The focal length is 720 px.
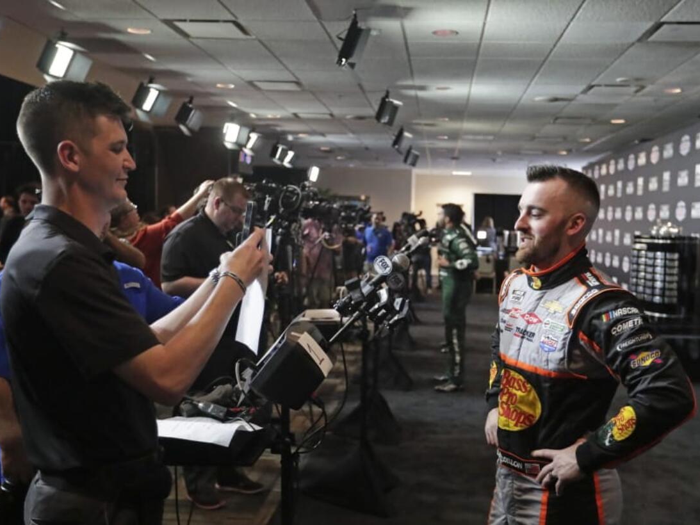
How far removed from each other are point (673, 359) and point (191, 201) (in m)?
2.81

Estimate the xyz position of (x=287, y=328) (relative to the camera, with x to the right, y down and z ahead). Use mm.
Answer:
(-146, 156, 1681)

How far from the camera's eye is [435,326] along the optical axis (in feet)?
31.9

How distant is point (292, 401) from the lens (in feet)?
5.44

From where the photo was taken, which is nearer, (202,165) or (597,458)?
(597,458)

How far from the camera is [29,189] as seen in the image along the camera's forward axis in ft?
18.1

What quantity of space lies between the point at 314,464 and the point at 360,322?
3.36 ft

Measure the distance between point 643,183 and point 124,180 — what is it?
10.2m

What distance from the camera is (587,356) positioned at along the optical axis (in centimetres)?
162

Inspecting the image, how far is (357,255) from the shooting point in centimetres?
901

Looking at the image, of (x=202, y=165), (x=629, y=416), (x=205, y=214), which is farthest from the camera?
(x=202, y=165)

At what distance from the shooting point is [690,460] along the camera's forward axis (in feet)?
14.5

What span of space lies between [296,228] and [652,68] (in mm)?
3394

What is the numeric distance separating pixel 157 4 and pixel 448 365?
3.75 m

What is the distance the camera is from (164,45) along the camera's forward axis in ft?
18.8

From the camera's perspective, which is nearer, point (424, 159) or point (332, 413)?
point (332, 413)

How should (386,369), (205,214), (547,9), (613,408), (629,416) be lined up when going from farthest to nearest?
(386,369) → (613,408) → (547,9) → (205,214) → (629,416)

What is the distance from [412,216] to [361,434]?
5157mm

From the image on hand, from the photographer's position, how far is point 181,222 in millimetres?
3939

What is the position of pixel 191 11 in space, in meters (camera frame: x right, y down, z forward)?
(-1.04, -1.65, 4.68)

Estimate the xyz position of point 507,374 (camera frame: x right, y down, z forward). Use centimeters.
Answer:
(39, 28, 179)

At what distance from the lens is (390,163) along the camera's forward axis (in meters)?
17.6
